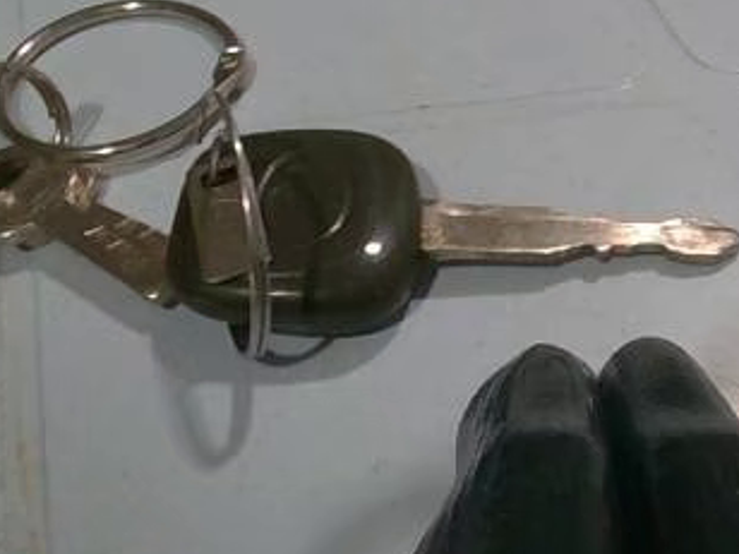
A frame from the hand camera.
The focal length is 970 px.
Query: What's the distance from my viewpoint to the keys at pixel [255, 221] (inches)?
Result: Around 4.9 inches
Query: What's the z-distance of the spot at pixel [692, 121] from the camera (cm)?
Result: Around 15.0 centimetres
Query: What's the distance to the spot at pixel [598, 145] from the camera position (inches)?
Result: Around 5.8 inches
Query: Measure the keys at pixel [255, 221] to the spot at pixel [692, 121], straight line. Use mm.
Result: Around 72 millimetres
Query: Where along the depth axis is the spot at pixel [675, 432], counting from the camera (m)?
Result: Around 0.075 metres
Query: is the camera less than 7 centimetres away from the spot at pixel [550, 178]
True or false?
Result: False
